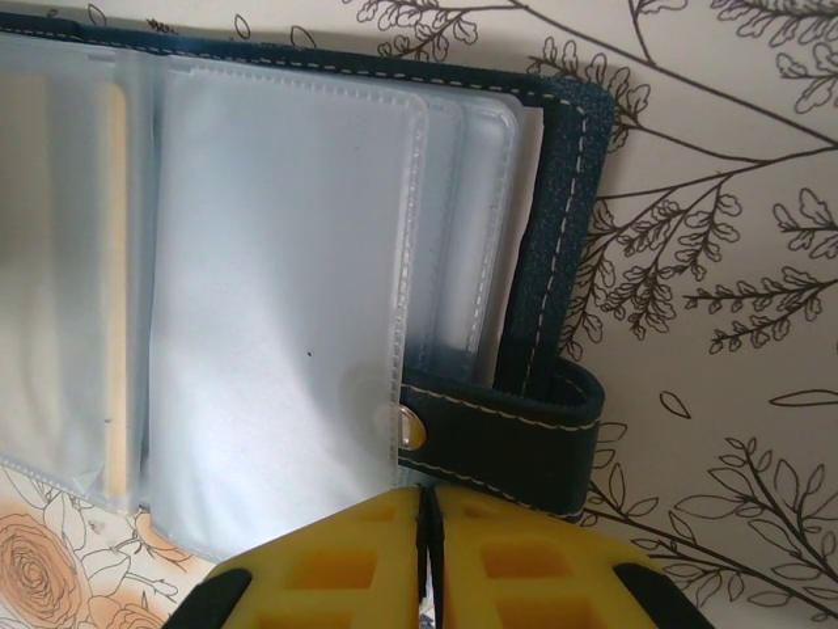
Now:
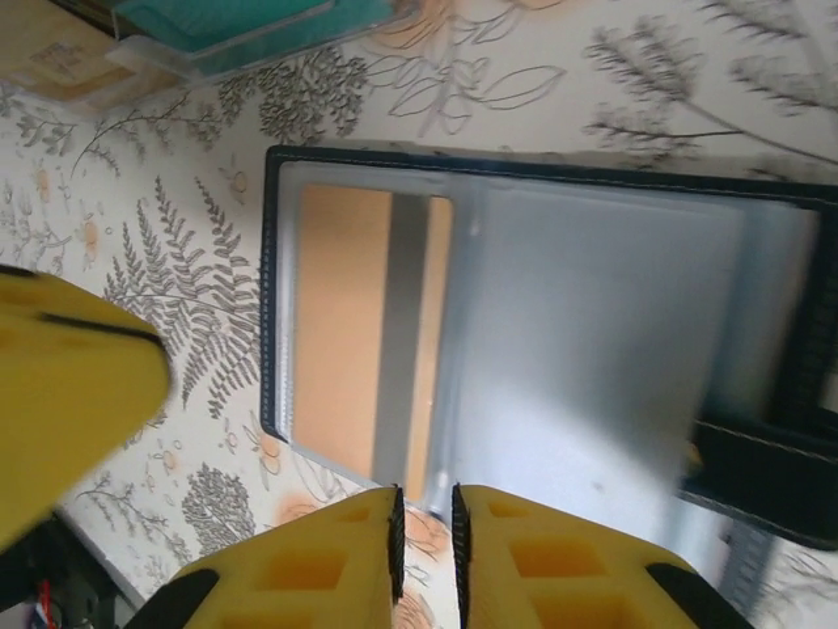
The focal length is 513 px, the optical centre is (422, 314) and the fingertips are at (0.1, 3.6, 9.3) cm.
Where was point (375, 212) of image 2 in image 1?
[28, 104]
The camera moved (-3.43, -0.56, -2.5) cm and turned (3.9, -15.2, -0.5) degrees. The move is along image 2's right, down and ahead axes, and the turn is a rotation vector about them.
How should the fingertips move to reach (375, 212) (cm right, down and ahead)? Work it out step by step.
Same point in image 1: (28, 104)
Lens distortion: small
Without the rotation = (28, 104) rotated by (-3.9, 15.2, 0.5) degrees = (219, 168)
Disparity in x = 219 - 375 = -156 px
Pixels from centre = 219 - 422 = -203 px
Depth = (focal length · move right - pixels from centre · move ahead) / disparity = (513 · (-3.43) - (-203) · (-2.5)) / (-156) = (-1759.59 - 507.5) / (-156) = -2267.09 / (-156) = 14.5 cm
Right of the camera = (x - centre x) · depth / focal length = (375 - 422) · 14.5 / 513 = -1.3 cm
Down from the camera = (y - centre y) · depth / focal length = (212 - 314) · 14.5 / 513 = -2.9 cm
Offset = (right, down, depth) - fingertips = (-1.3, -2.9, 14.5) - (0.1, 3.6, 9.3) = (-1.4, -6.5, 5.2) cm
Between the fingers? no
